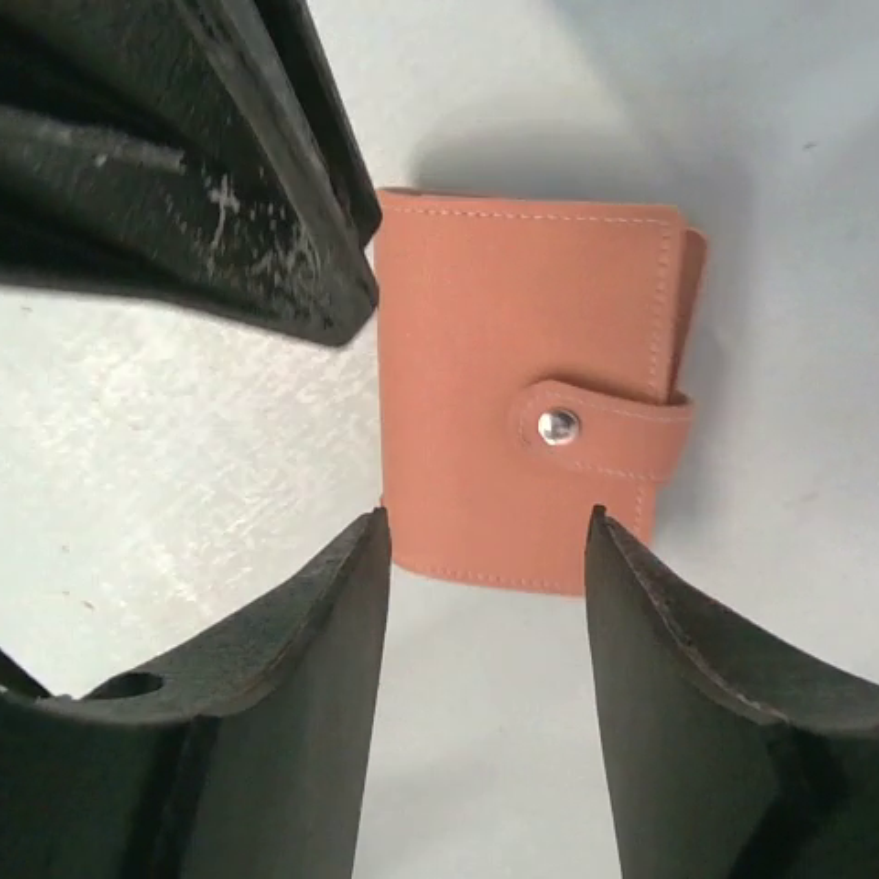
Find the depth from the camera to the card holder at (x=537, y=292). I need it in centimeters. 18.0 cm.
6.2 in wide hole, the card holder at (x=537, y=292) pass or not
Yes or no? Yes.
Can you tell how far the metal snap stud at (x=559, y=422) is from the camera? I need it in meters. 0.190 m.
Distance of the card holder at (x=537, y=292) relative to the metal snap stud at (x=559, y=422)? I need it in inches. 1.2 in.
